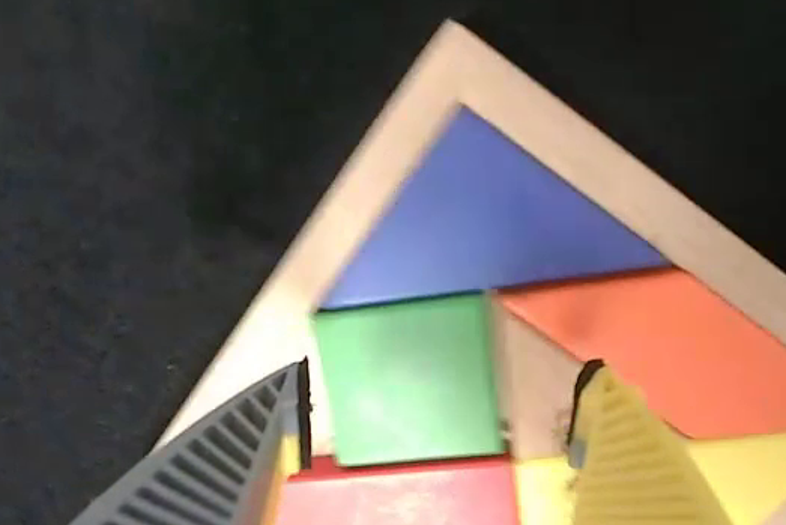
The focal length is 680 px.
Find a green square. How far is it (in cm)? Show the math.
Location: (408, 376)
Endpoints: (327, 390), (494, 373)
Span in the image = √((494 − 327)² + (390 − 373)²) = 168 px
Actual span ≈ 3.4 cm
Distance = focal length × actual span ÷ span in the image = 680 × 3.4 ÷ 168 = 13.8 cm
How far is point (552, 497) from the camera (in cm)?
14.3
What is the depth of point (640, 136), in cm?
12.6
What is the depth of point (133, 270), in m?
0.144
